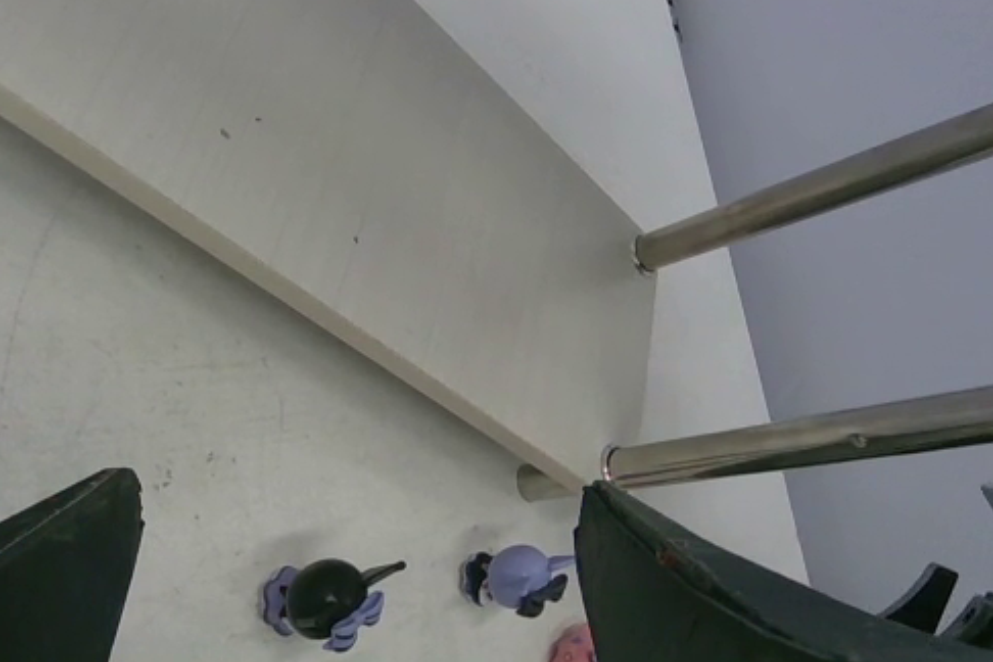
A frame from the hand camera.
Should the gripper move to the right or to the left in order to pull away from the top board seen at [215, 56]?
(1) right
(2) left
(1)
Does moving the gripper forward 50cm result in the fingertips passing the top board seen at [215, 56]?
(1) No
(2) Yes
(2)
